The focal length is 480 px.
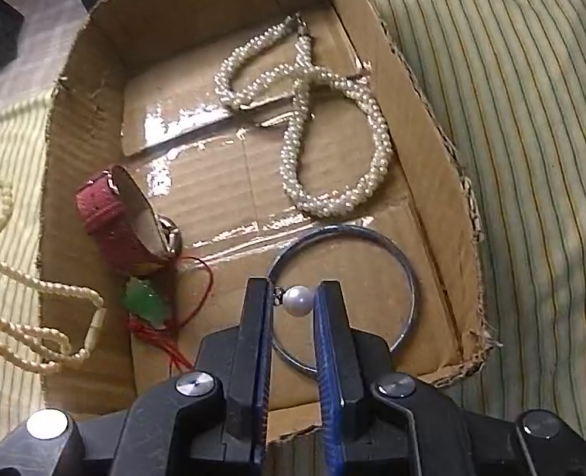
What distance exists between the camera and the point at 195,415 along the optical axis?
7.8 centimetres

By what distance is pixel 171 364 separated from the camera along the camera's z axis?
0.730 feet

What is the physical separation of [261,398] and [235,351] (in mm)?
15

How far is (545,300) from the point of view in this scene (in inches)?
7.59

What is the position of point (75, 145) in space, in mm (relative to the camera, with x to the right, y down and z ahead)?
(-123, -49, 245)

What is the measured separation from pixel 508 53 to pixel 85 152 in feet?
0.825

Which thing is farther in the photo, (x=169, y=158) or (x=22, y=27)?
(x=22, y=27)

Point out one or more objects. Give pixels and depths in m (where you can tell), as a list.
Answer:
- open cardboard box (428, 129): 0.176 m
- silver bangle (408, 270)
- small pearl earring (299, 299)
- white pearl rope necklace (335, 172)
- red-strapped watch (118, 218): 0.202 m
- cream bead necklace (25, 311)

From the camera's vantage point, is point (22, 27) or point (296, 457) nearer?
point (296, 457)

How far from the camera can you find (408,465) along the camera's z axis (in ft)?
0.234

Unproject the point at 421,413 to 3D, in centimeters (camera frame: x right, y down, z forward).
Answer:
(2.2, 3.1, 7.7)

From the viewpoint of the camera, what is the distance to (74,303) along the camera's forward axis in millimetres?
207

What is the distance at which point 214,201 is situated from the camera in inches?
9.99

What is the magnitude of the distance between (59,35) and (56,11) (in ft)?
0.168

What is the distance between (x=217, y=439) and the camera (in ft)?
0.247

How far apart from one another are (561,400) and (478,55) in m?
0.190

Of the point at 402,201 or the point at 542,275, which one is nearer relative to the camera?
the point at 542,275

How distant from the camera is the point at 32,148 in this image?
0.318 metres
